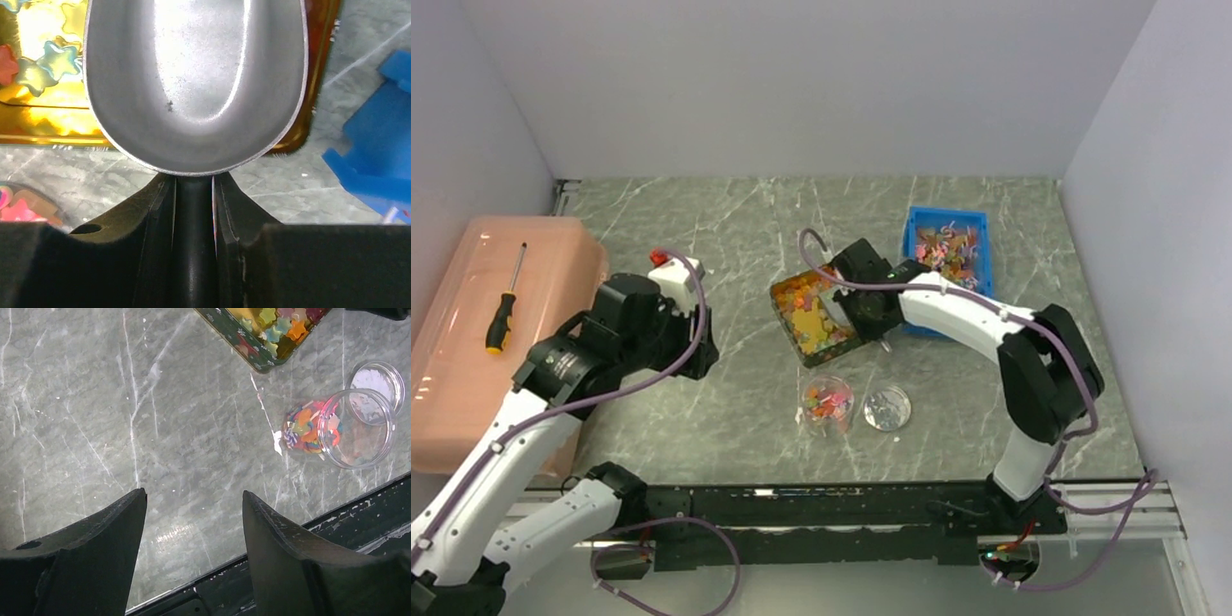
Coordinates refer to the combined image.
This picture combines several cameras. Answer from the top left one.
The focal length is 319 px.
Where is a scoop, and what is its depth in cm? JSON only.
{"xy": [196, 59], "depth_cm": 14.7}
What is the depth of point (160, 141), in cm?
13.3
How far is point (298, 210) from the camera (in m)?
0.235
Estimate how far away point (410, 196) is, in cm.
13.2
